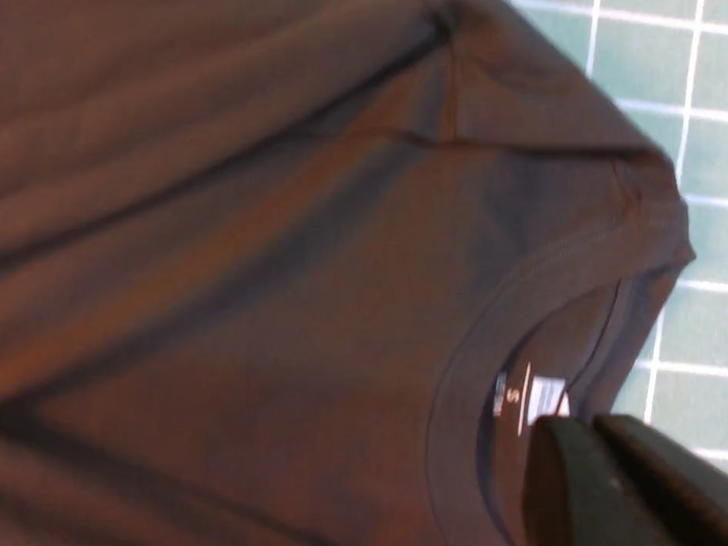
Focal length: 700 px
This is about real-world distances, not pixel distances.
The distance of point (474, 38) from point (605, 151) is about 8 cm.
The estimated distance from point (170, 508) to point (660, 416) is 22 cm.
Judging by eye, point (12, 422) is 30 cm from the camera.
